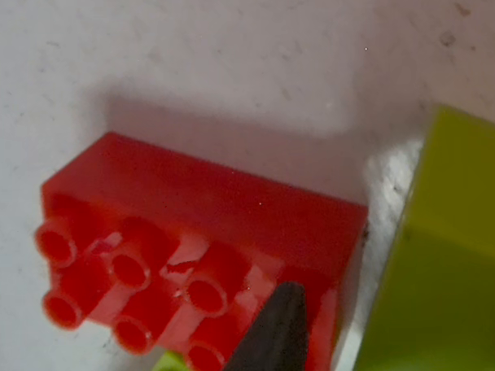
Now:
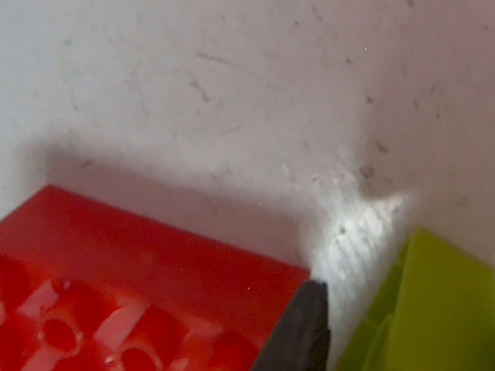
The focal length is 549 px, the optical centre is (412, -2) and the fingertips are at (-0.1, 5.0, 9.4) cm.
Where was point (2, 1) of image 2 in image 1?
out of view
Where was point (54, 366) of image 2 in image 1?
[126, 301]
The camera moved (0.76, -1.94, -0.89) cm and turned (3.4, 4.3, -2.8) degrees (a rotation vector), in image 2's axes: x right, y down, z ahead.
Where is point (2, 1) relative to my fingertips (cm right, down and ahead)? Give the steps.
In image 1: out of view, so can't triangulate
Depth ≈ 11.3 cm
Right of the camera = (x - centre x) · depth / focal length = (2 - 412) · 11.3 / 549 = -8.4 cm
Down from the camera = (y - centre y) · depth / focal length = (1 - (-2)) · 11.3 / 549 = 0.1 cm
From the fingertips = (right, down, depth) - fingertips = (-8.4, 0.1, 11.3) - (-0.1, 5.0, 9.4) = (-8.3, -4.9, 1.9) cm
Between the fingers? no
